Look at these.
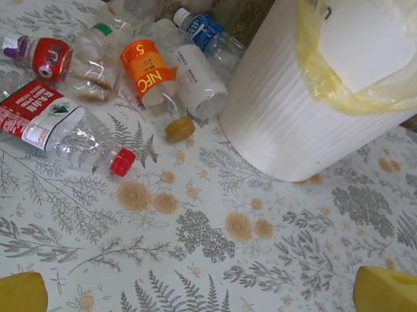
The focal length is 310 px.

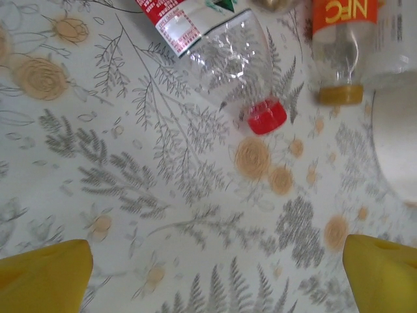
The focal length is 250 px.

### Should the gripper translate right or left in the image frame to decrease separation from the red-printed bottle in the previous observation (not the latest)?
left

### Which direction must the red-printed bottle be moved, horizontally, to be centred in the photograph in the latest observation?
left

